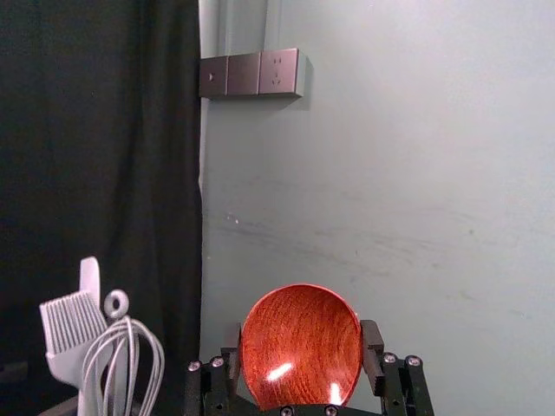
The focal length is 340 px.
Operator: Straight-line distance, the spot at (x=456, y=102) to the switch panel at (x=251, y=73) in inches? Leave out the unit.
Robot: 15.9
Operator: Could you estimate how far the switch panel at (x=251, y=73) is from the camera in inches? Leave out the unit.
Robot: 28.5
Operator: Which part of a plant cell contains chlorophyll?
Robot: Chlorophyll is found in the chloroplasts.
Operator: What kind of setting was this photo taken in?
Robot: It is indoors, facing a pale grey wall with a black curtain on the left.
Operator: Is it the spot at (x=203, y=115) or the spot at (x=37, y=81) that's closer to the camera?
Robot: spot at (x=37, y=81)
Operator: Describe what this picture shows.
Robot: A black gripper holds a shiny reddish-brown wooden bowl in front of a pale grey wall with a dark switch and socket panel, while a pale brush and whisk stand by a black curtain on the left.
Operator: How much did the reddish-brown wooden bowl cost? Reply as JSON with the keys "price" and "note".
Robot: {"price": null, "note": "The price can't be told from the photo."}
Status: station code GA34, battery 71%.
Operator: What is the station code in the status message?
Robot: The station code is GA34.
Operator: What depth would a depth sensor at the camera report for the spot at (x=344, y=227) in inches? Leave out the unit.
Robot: 27.3
